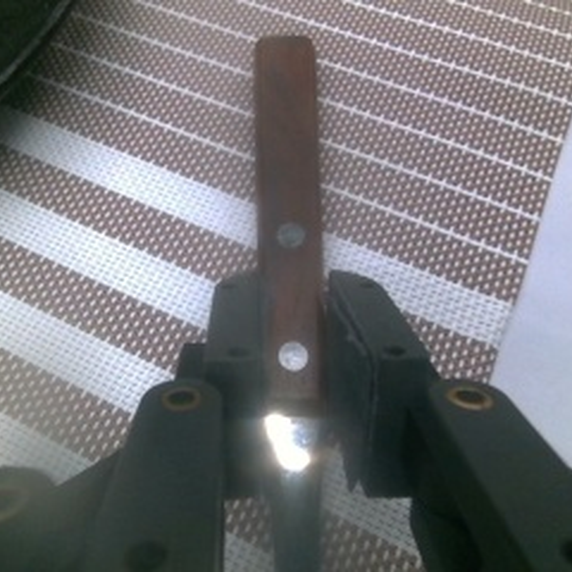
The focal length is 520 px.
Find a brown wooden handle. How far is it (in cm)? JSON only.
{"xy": [284, 53], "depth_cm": 11.0}
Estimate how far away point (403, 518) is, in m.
0.096
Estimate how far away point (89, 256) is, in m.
0.120
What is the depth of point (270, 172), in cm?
9.8
